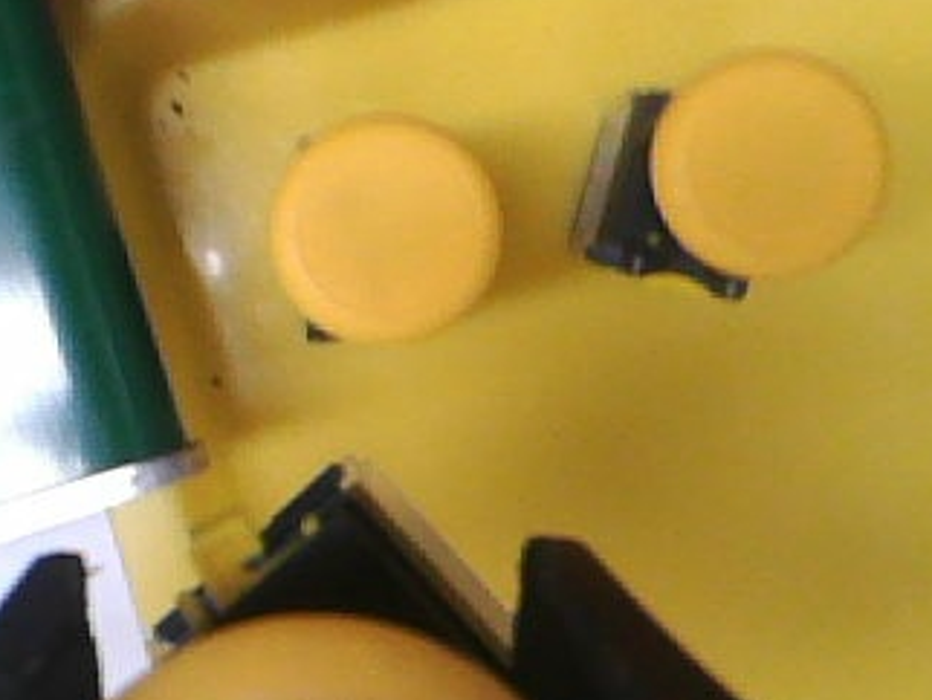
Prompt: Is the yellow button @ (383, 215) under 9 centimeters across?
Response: Yes

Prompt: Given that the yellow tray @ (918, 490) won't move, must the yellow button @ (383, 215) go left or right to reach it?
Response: right

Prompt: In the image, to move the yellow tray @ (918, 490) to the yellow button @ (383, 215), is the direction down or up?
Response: up

